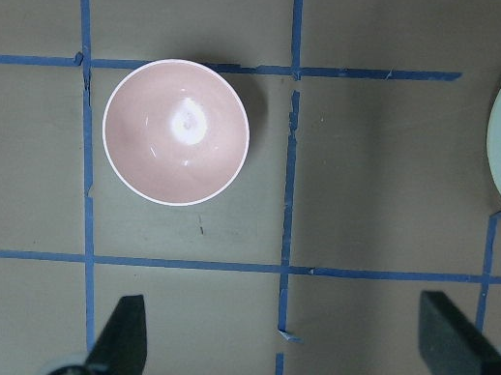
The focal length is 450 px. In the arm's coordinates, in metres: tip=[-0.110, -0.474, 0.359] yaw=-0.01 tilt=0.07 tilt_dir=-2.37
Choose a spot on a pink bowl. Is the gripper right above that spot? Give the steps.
Pink bowl: at (176, 130)
Going straight down, the gripper lands at: (269, 146)
Gap right in the picture ≈ -0.107 m
Gap up in the picture ≈ 0.019 m
Picture right, in the arm's axes = (cos(yaw), sin(yaw)) = (cos(-0.01), sin(-0.01)) = (1.000, -0.010)
Picture up, in the arm's axes = (-sin(yaw), cos(yaw)) = (0.010, 1.000)
Move = gap right × picture right + gap up × picture up = -0.107 × (1.000, -0.010) + 0.019 × (0.010, 1.000) = (-0.107, 0.020) m
Target = tip + move = (-0.110, -0.474) + (-0.107, 0.020) = (-0.217, -0.454) m
Distance to move = √((-0.107)² + 0.020²) = 0.109 m
Lined up (within 0.02 m)? 0.109 ≥ 0.02, so no
